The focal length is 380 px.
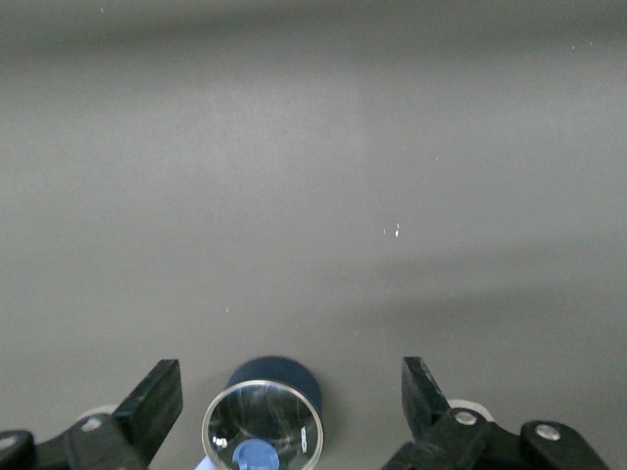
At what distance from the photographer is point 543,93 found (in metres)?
0.52

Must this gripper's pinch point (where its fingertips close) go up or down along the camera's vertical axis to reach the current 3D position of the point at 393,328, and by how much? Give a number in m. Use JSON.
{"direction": "down", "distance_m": 0.076}

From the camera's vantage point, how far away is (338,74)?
0.53 m

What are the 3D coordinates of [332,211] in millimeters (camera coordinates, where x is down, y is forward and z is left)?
(-40, 561, -23)

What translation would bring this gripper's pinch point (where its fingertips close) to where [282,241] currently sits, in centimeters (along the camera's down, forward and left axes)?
(-5.9, 40.7, 4.1)

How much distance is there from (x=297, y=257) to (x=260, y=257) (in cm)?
5.7

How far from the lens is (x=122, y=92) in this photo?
548mm

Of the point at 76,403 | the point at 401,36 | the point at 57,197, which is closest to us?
the point at 401,36

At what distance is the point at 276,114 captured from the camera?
1.780ft

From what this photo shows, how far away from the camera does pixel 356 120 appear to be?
0.54 meters

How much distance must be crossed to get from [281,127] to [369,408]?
45.8 cm

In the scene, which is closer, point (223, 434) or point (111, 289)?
point (223, 434)

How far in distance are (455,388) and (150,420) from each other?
1.882ft

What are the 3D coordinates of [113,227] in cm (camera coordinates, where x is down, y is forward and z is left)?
(-1.8, 58.0, 31.3)

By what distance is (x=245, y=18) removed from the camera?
52.4 cm

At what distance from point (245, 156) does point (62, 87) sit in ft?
0.94

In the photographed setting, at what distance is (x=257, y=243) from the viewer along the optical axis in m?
0.57

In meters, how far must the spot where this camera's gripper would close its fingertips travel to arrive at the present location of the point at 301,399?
0.39

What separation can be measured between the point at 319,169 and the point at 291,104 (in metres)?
0.10

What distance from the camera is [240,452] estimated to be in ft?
1.60

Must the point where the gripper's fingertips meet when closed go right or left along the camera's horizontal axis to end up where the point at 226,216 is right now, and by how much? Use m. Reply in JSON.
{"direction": "left", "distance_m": 0.124}

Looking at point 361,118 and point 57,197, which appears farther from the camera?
point 57,197

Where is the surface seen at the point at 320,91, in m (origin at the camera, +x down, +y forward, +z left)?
(-0.209, 0.535, -0.006)

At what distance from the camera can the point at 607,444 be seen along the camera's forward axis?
1.964 feet

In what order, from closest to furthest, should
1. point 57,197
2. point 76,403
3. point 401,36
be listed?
point 401,36
point 57,197
point 76,403

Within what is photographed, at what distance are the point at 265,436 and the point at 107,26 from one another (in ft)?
2.04

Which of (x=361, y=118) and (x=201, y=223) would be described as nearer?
(x=361, y=118)
